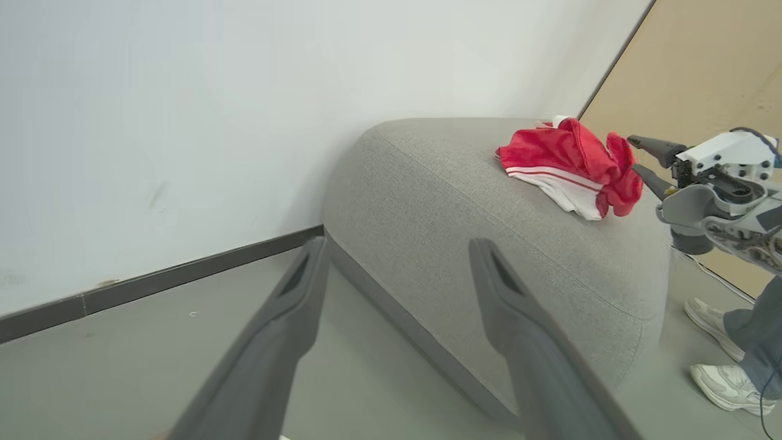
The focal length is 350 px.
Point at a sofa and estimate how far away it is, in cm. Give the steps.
Pixel: (446, 199)
Endpoints: (380, 124), (633, 367)
Size in pixels = √((633 - 380)² + (367 - 124)²) = 351 px
True size ≈ 50.1 cm
Distance = focal length · true size / size in pixels = 350 · 50.1 / 351 = 50.0 cm
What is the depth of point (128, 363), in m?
0.468
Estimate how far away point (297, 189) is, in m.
0.667
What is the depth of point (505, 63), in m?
0.932
